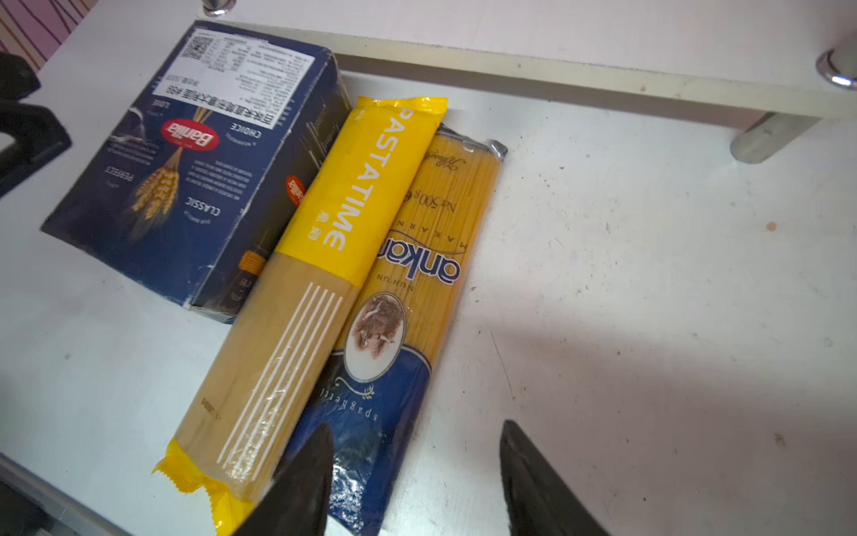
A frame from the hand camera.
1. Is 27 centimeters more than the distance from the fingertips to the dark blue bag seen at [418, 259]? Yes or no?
Yes
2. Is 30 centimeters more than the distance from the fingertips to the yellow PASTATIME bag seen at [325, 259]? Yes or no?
Yes
